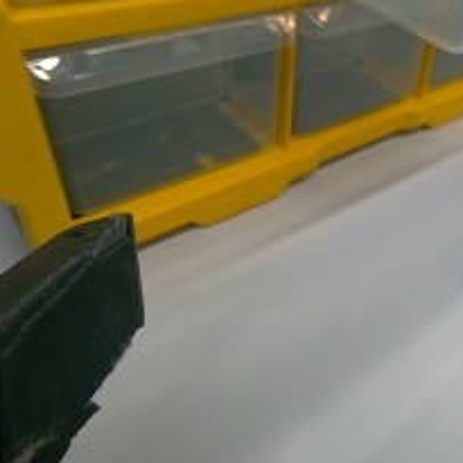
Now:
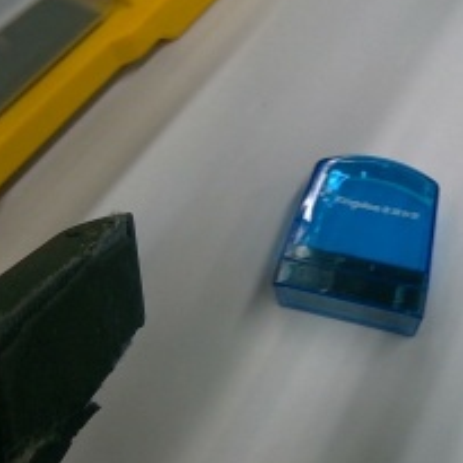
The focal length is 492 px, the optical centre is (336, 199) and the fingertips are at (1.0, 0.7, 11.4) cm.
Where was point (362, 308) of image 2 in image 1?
out of view
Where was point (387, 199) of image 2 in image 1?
out of view
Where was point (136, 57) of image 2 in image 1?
[410, 128]
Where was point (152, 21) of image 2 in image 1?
[430, 110]
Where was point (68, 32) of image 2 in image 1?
[386, 97]
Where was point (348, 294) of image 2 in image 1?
out of view
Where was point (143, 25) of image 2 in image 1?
[425, 110]
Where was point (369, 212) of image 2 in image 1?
out of view
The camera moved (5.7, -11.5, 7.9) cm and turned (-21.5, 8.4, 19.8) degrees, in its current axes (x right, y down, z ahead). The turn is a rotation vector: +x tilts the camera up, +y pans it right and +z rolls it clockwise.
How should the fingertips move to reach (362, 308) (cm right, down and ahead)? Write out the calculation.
In image 1: out of view, so can't triangulate
Depth by eye ~ 16.3 cm
Right of the camera = (x - centre x) * depth / focal length = (362 - 336) * 16.3 / 492 = 0.9 cm
Down from the camera = (y - centre y) * depth / focal length = (308 - 199) * 16.3 / 492 = 3.6 cm
From the fingertips = (right, down, depth) - fingertips = (0.9, 3.6, 16.3) - (1.0, 0.7, 11.4) = (-0.1, 2.9, 4.9) cm
Would the fingertips close on that exact spot? no
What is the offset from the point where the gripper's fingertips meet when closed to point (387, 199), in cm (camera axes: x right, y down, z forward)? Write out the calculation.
In image 1: out of view, so can't triangulate
Depth by eye ~ 17.8 cm
Right of the camera = (x - centre x) * depth / focal length = (387 - 336) * 17.8 / 492 = 1.8 cm
Down from the camera = (y - centre y) * depth / focal length = (199 - 199) * 17.8 / 492 = 0.0 cm
From the fingertips = (right, down, depth) - fingertips = (1.8, 0.0, 17.8) - (1.0, 0.7, 11.4) = (0.8, -0.7, 6.4) cm
Would the fingertips close on that exact spot? no
